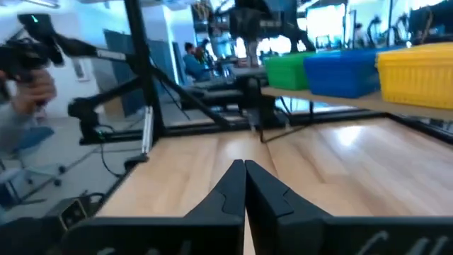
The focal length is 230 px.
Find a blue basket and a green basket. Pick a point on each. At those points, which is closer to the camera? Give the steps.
Blue basket: at (342, 71), depth ≈ 38.1 cm
Green basket: at (287, 76), depth ≈ 50.2 cm
Depths: 38.1 < 50.2
Answer: blue basket
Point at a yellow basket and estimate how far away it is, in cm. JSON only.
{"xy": [415, 67], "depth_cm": 29.7}
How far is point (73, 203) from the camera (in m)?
0.354
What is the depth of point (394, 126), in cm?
63.3
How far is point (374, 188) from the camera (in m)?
0.383
